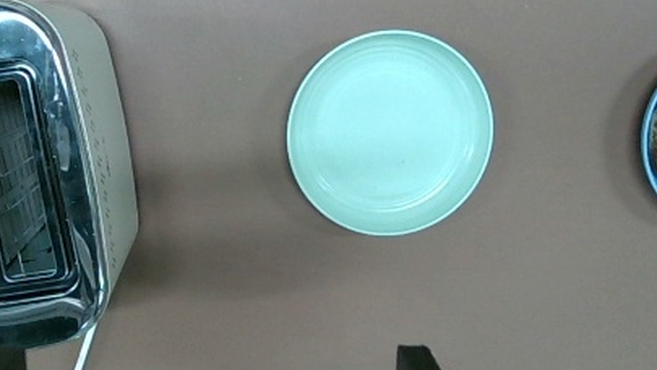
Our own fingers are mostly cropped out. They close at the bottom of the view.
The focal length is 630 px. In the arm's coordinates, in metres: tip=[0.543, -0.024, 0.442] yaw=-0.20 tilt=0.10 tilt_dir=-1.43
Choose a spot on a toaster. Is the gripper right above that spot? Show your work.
Toaster: at (8, 73)
Going straight down, the gripper lands at: (227, 103)
Error right in the picture ≈ -0.142 m
Error up in the picture ≈ 0.052 m
Picture right, in the arm's axes = (cos(yaw), sin(yaw)) = (cos(-0.20), sin(-0.20)) = (0.980, -0.199)
Picture up, in the arm's axes = (-sin(yaw), cos(yaw)) = (0.199, 0.980)
Move = error right × picture right + error up × picture up = -0.142 × (0.980, -0.199) + 0.052 × (0.199, 0.980) = (-0.129, 0.079) m
Target = tip + move = (0.543, -0.024) + (-0.129, 0.079) = (0.414, 0.055) m
Distance to move = √((-0.129)² + 0.079²) = 0.151 m
Lined up (within 0.02 m)? 0.151 ≥ 0.02, so no
